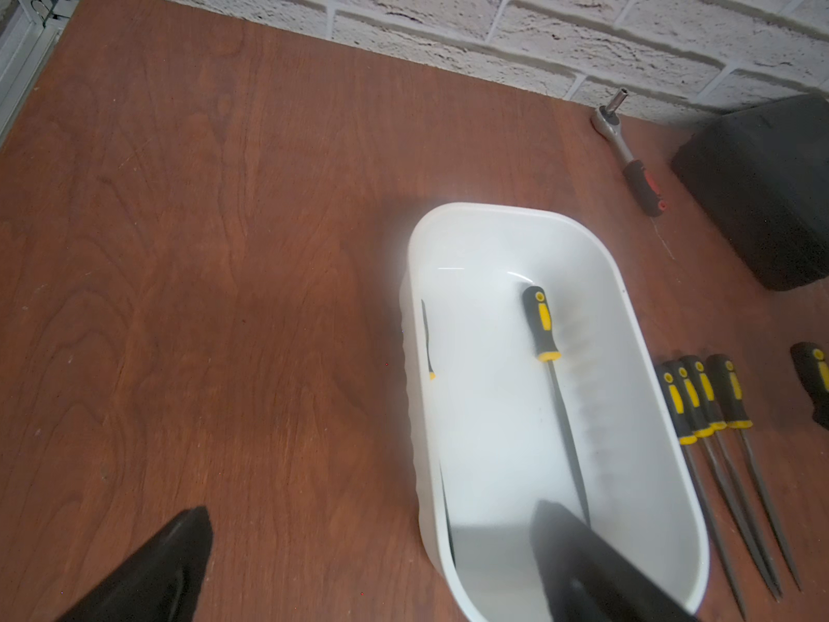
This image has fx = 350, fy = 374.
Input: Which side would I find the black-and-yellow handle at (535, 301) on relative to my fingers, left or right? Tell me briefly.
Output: I'd say right.
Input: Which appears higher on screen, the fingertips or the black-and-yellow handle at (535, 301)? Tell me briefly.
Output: In the photo, the black-and-yellow handle at (535, 301) appears higher than the fingertips.
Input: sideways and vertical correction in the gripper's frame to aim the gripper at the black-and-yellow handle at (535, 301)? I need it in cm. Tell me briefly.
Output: Shift 13.6 cm right and 3.9 cm down.
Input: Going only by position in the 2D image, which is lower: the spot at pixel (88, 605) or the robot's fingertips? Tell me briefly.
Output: The spot at pixel (88, 605) is lower in the 2D image.
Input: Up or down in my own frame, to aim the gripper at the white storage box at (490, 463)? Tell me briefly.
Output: The gripper should go down.
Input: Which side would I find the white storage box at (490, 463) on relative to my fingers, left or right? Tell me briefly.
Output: I'd say right.
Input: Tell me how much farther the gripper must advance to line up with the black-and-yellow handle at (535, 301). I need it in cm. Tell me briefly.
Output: 21.1 cm ahead.
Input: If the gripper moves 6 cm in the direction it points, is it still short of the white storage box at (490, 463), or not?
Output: Yes.
